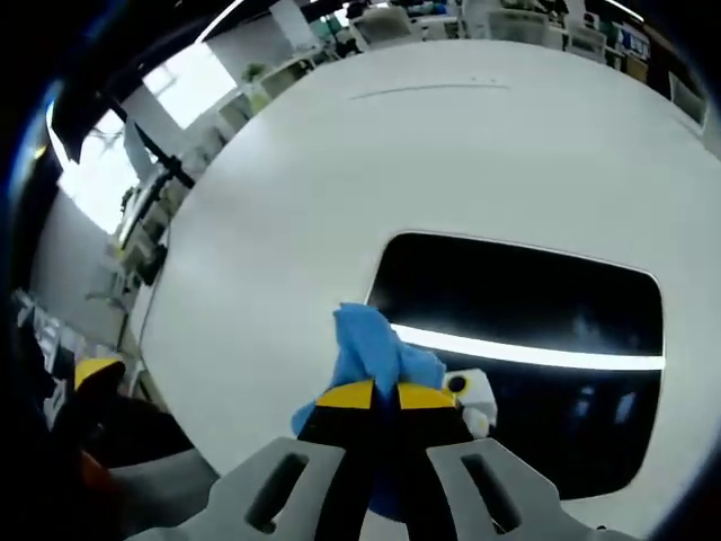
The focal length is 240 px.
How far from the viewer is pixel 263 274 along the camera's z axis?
8.27 inches

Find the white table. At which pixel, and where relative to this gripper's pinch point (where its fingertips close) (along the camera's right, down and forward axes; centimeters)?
(338, 158), offset (-5.4, -19.6, 12.9)

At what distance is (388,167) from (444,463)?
0.234m

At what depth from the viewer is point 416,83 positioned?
0.316 meters

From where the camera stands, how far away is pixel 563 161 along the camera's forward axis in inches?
6.13

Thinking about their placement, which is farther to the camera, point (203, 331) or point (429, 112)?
point (429, 112)

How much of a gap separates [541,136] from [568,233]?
0.444 feet

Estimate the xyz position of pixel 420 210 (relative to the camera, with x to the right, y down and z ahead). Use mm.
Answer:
(37, -53, 182)

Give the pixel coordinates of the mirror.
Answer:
[563,321]

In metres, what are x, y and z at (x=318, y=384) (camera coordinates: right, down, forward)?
(-0.038, 0.074, 0.146)

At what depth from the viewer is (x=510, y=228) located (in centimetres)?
14.9

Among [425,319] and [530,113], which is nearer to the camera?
[425,319]

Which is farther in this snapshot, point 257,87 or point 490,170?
point 257,87

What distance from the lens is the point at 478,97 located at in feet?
0.798

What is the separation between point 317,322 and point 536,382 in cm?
15.1

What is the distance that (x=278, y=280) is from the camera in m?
0.199

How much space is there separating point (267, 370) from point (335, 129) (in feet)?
1.077

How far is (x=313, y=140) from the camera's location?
309mm

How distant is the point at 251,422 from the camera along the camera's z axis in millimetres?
147

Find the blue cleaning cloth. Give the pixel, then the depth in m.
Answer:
(379, 355), 0.110 m
